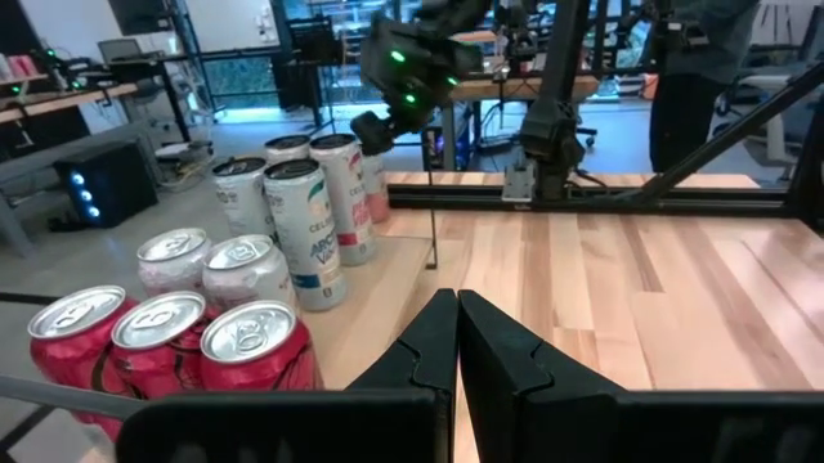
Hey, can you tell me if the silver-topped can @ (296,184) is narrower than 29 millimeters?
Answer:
No
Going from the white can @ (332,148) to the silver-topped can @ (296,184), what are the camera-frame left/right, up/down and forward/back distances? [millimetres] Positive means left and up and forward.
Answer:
(17, -51, -83)
